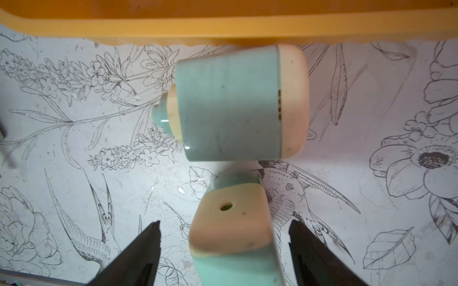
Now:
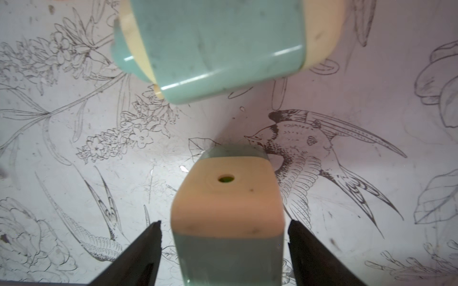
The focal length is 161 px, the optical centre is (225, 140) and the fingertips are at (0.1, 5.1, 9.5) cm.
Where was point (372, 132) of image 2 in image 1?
[336, 189]
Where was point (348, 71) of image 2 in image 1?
[322, 140]
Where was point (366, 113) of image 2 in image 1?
[333, 173]
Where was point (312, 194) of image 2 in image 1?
[285, 230]
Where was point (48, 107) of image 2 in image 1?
[72, 117]
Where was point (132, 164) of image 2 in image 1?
[137, 178]
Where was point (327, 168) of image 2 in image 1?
[299, 211]
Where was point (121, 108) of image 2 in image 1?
[137, 131]
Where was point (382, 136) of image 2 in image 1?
[343, 194]
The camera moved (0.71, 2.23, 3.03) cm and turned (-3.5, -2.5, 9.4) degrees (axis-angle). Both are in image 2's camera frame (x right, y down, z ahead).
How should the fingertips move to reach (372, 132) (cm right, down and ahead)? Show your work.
In image 1: (336, 189)
Lens distortion: small, but non-square pixels can throw off triangulation
Estimated depth: about 12.5 cm
Right of the camera = (x - centre x) * depth / focal length = (372 - 225) * 12.5 / 161 = 11.4 cm
Down from the camera = (y - centre y) * depth / focal length = (132 - 140) * 12.5 / 161 = -0.6 cm
Offset = (right, down, depth) - fingertips = (11.4, -0.6, 12.5) - (0.1, 5.1, 9.5) = (11.3, -5.7, 3.0) cm
Between the fingers? no
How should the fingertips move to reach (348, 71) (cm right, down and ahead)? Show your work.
In image 1: (322, 140)
Lens distortion: small, but non-square pixels can throw off triangulation
Estimated depth: about 11.7 cm
Right of the camera: about 9.0 cm
Down from the camera: about -4.7 cm
Offset = (right, down, depth) - fingertips = (9.0, -4.7, 11.7) - (0.1, 5.1, 9.5) = (8.9, -9.8, 2.2) cm
Between the fingers? no
